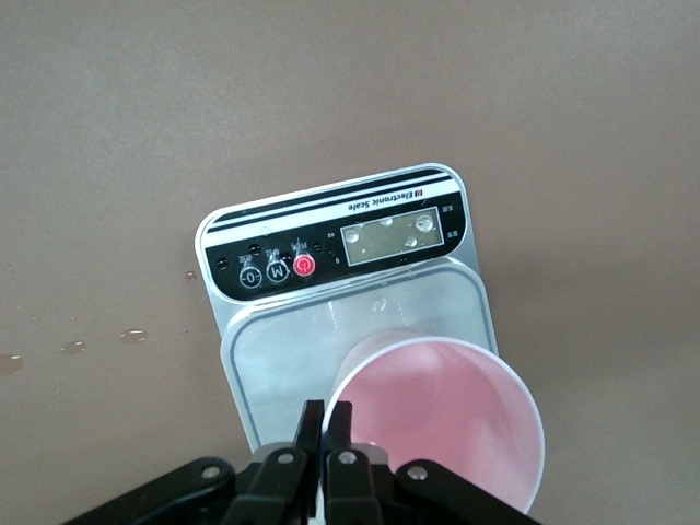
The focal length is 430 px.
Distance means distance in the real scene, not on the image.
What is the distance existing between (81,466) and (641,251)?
0.37 metres

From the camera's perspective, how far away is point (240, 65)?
0.23m

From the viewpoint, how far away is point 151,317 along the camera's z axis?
24.3 cm

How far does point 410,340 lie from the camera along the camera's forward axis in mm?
151

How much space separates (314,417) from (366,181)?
0.12 m

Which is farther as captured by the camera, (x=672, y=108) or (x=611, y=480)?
(x=611, y=480)

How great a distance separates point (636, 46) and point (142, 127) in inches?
11.24

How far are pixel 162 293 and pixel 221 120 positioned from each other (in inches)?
4.04

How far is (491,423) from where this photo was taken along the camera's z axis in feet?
0.58

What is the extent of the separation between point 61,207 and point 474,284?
22.6 centimetres

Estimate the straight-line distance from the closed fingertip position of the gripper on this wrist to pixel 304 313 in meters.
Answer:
0.07

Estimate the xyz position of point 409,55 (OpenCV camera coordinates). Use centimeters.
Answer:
(3.1, -11.8, 23.5)

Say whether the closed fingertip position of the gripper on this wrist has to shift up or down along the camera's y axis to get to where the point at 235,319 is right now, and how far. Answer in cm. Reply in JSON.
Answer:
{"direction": "up", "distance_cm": 3.4}

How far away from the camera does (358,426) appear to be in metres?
0.21

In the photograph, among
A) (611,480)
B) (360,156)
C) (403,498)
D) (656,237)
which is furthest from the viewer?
(611,480)

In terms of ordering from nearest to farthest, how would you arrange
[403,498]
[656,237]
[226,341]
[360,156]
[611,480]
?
1. [403,498]
2. [226,341]
3. [360,156]
4. [656,237]
5. [611,480]

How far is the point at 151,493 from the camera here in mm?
101

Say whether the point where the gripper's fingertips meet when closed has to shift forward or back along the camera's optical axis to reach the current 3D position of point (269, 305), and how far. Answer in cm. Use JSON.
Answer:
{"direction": "forward", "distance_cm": 6.2}

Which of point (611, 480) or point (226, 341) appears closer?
point (226, 341)

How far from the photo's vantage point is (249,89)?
22.9 cm

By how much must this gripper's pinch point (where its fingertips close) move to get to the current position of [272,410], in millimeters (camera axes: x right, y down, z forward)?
(-33, 15, 63)

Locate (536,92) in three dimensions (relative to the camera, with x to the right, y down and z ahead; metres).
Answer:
(0.107, -0.102, 0.245)

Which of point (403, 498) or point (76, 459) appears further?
point (76, 459)

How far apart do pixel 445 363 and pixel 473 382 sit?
0.02 meters

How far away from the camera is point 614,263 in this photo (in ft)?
0.88

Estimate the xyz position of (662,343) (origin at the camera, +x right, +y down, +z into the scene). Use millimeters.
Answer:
(206, 51, 280)

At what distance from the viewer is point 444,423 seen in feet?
0.67
